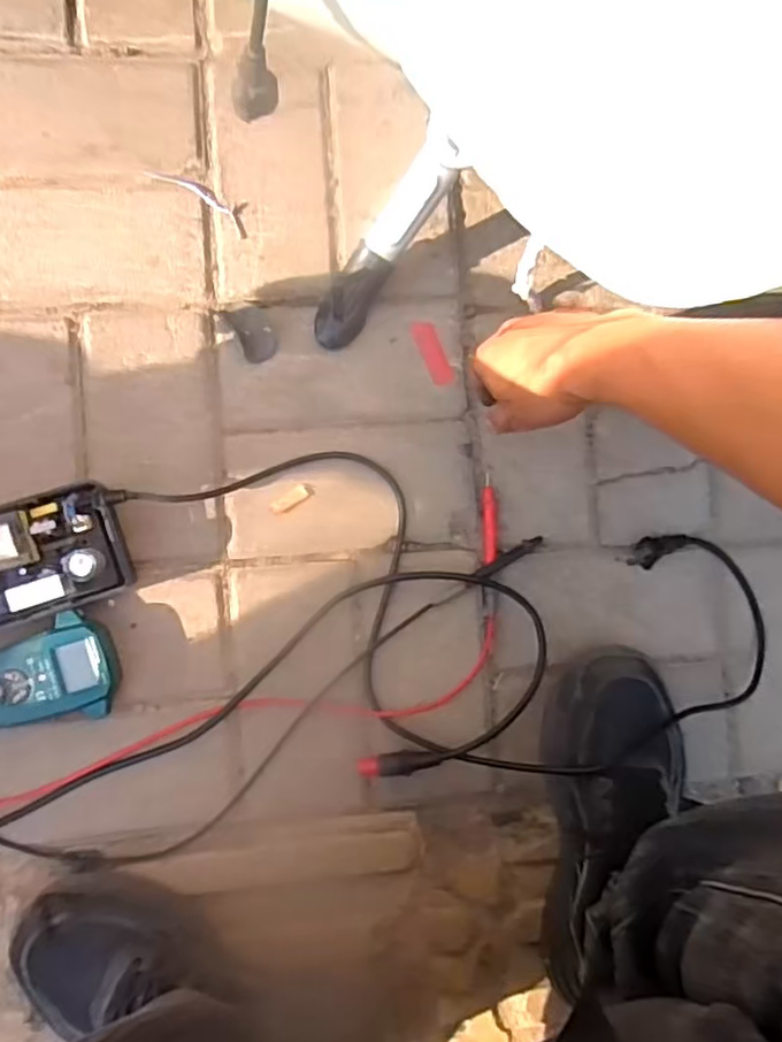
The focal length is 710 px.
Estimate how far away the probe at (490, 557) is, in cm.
56.7
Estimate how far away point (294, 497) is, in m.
0.552
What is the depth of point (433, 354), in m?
0.575
